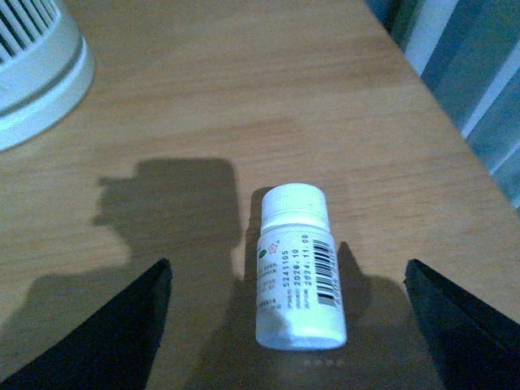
### The medicine bottle — how wide is it in reality (inches)?
1.2 in

### What's the biggest dimension of the medicine bottle (inches)?
2.5 in

